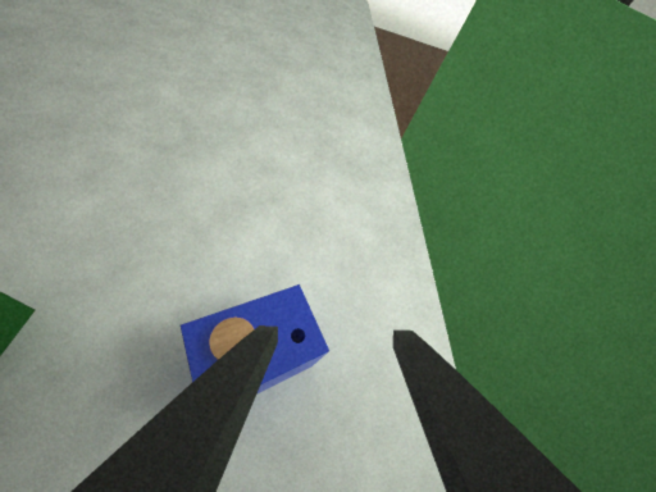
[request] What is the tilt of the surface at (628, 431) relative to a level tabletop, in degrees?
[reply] 90
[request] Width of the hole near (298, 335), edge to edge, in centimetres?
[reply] 0.9
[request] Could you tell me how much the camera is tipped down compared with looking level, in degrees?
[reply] 53
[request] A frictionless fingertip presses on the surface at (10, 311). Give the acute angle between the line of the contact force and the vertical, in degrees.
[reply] 90
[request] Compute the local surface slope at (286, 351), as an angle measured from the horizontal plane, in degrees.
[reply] 0
